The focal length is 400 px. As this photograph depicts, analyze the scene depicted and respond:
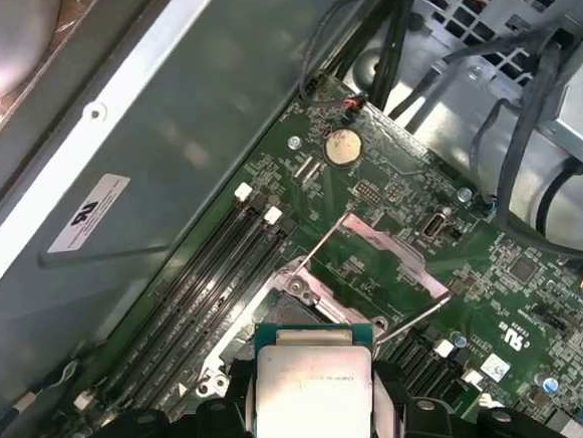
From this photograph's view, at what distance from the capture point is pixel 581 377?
0.724ft

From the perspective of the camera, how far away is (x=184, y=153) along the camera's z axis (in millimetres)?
155

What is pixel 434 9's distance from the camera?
0.737 feet

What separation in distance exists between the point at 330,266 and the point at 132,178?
0.427 ft

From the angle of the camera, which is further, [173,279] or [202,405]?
[173,279]

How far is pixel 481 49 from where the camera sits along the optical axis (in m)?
0.220

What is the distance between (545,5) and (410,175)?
98mm

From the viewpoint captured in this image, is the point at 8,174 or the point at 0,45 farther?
the point at 0,45

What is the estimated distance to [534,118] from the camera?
0.156 m

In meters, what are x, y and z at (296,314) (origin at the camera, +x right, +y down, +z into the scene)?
(0.003, 0.055, 0.227)

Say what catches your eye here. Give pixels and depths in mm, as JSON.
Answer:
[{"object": "cpu", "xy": [313, 395], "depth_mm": 140}]

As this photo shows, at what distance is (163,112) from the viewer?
0.117 meters

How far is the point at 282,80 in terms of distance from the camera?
7.85 inches

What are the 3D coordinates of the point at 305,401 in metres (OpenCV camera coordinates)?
(0.005, 0.065, 0.140)

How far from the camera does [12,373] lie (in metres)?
0.161

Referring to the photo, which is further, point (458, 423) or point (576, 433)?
point (576, 433)

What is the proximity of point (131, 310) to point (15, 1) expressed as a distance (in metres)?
0.196

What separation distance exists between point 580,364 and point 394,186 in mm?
145
